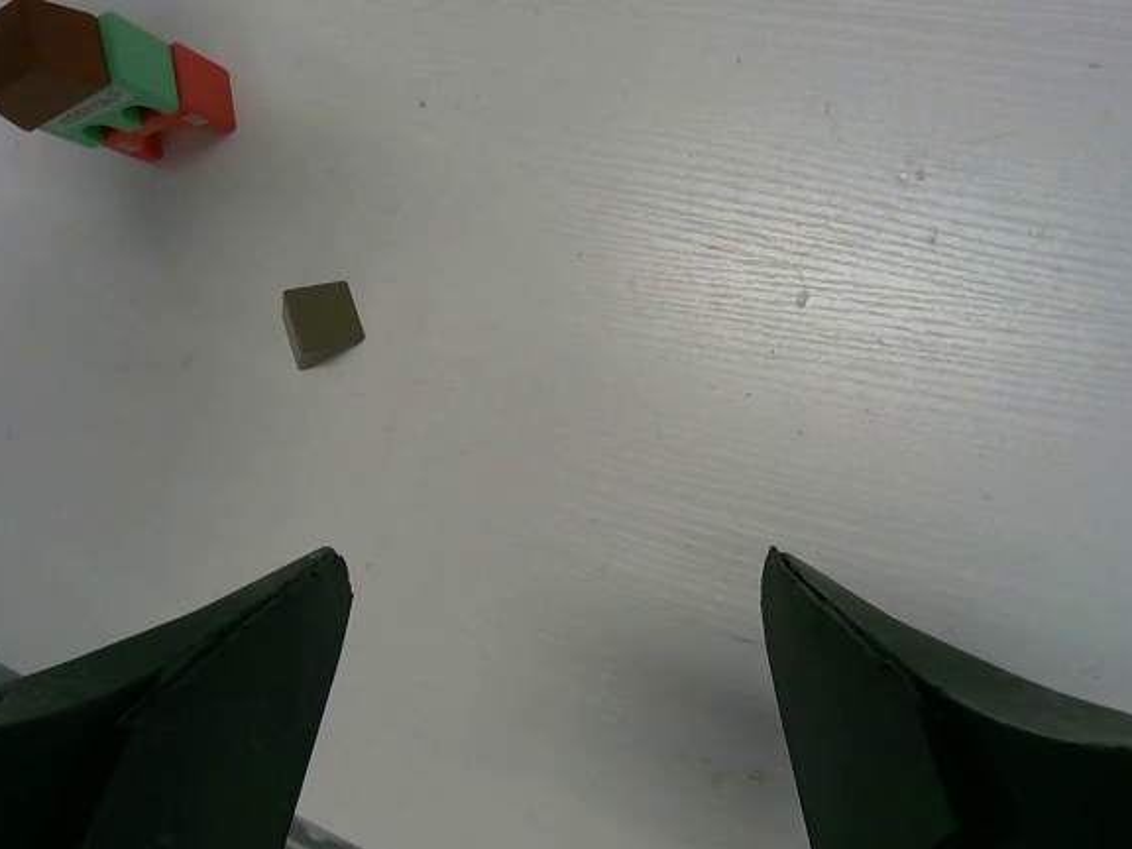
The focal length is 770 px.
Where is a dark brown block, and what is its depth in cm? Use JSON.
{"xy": [321, 315], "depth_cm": 34.1}
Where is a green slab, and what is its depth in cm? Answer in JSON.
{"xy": [138, 57], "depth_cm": 32.2}
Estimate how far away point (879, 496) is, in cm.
27.3
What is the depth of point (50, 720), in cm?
6.8
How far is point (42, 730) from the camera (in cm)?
6.6
